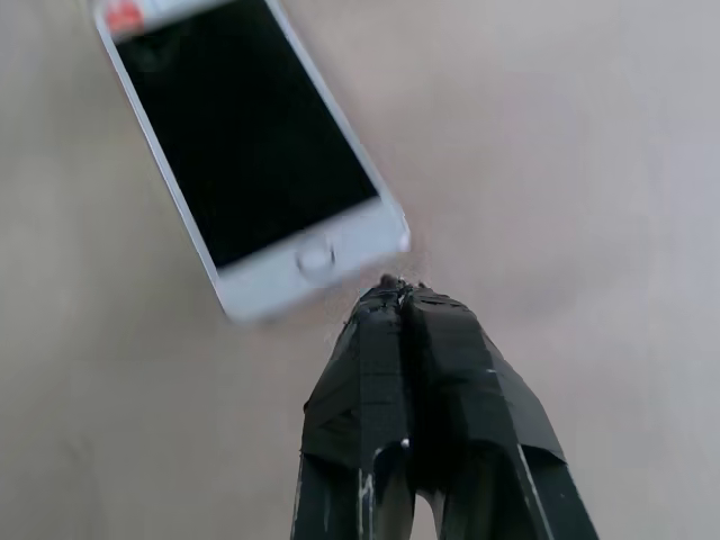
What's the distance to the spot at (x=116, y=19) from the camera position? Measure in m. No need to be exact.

0.15 metres

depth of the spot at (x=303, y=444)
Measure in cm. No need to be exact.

6 centimetres

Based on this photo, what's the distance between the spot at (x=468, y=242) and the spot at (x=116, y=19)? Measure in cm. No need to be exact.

14 centimetres

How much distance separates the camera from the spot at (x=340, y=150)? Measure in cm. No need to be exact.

14 centimetres

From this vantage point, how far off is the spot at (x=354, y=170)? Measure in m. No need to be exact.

0.14 metres

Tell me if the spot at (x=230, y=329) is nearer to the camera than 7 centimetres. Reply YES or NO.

NO

